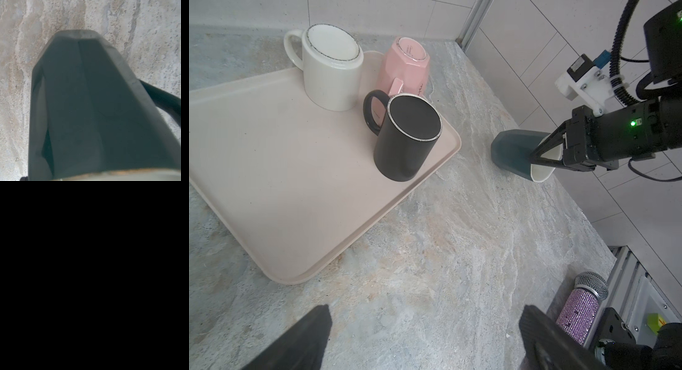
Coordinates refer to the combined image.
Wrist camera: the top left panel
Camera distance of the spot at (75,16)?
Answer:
185 millimetres
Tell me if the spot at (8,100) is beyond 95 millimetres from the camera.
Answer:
yep
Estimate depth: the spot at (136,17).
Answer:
201 millimetres
